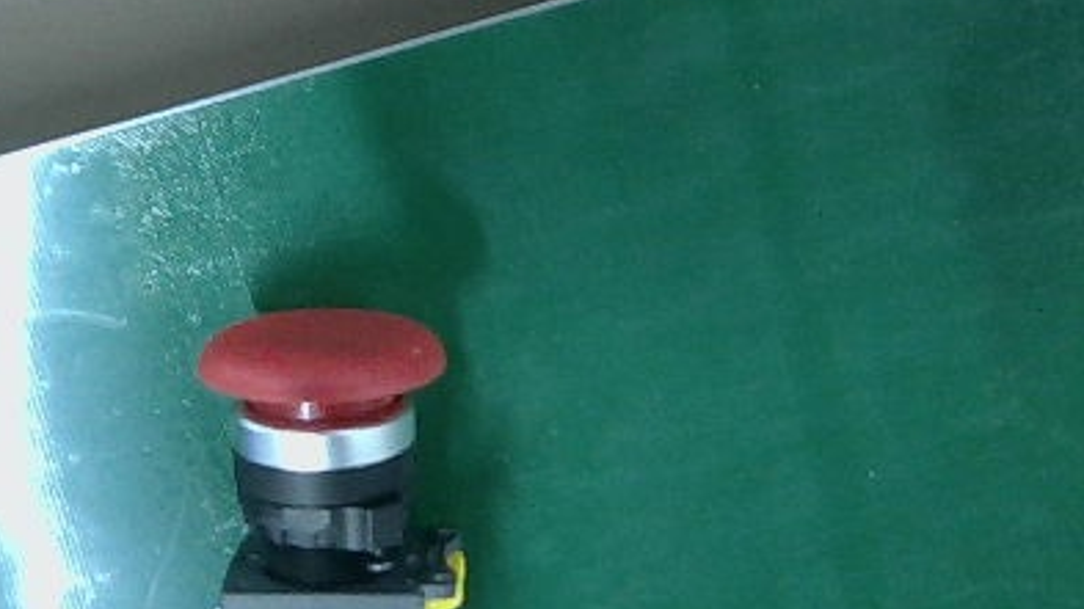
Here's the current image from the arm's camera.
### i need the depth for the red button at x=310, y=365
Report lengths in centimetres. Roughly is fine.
The red button at x=310, y=365 appears at a camera distance of 20 centimetres.

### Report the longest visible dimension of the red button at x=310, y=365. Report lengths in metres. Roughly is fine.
The estimated length of the red button at x=310, y=365 is 0.04 metres.

